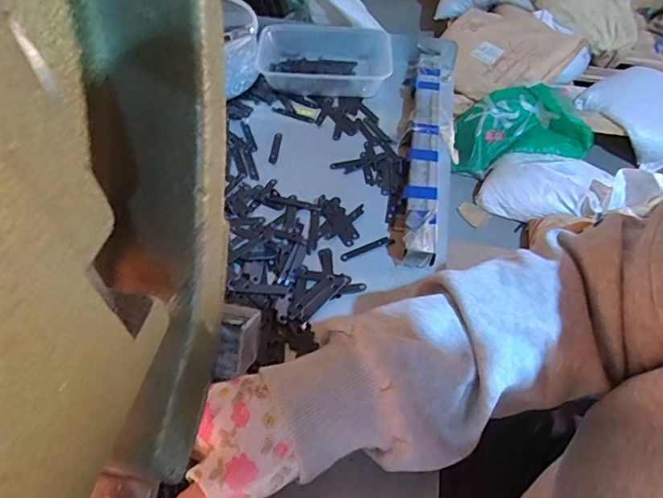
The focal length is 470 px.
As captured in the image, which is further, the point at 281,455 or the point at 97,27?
the point at 281,455

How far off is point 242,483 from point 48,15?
203 mm

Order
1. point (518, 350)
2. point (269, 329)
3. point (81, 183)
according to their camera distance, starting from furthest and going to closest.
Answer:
point (269, 329) > point (518, 350) > point (81, 183)

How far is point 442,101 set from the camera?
22.22 inches

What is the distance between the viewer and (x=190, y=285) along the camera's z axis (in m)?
0.140

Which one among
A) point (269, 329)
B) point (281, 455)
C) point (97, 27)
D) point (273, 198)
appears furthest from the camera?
point (273, 198)

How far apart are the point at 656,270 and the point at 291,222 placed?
29.7 centimetres

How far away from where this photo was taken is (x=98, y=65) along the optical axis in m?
0.124

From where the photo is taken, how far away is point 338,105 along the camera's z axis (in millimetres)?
569

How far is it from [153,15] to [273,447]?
19.4cm

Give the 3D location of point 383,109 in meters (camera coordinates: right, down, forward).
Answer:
(0.065, -0.170, 0.568)

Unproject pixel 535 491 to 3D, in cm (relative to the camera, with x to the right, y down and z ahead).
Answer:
(18.2, 21.6, 40.5)

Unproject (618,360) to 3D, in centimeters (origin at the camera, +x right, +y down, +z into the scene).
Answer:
(18.4, 7.2, 28.8)

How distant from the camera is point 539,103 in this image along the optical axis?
1.686 m

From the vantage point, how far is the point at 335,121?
1.818ft

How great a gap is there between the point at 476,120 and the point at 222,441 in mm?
1647

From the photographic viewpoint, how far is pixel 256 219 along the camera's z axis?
449mm

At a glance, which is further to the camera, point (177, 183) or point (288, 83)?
point (288, 83)

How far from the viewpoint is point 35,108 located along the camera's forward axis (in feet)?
0.246

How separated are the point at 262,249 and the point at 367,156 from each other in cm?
16.6

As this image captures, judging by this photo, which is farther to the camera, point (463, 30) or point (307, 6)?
point (463, 30)

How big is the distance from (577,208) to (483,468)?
3.929ft

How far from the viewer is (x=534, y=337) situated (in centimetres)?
27.4
